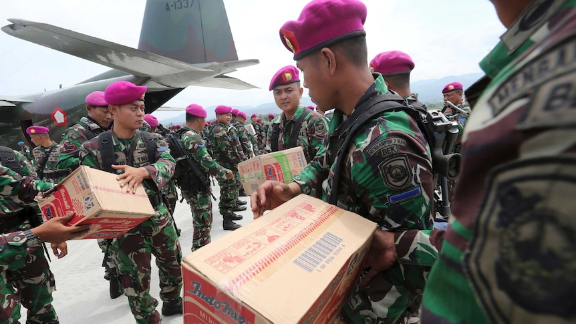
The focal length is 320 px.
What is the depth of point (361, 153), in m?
0.90
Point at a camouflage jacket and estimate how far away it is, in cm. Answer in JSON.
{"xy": [382, 186], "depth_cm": 88.1}
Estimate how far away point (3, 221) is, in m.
1.48
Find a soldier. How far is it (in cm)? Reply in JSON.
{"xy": [154, 181], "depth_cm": 167.6}
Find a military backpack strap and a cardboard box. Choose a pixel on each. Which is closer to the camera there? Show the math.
Military backpack strap: pixel (355, 125), depth ≈ 92.9 cm
Cardboard box: pixel (97, 203), depth ≈ 126.1 cm
Depths: 92.9 < 126.1
Answer: military backpack strap
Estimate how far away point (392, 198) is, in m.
0.88
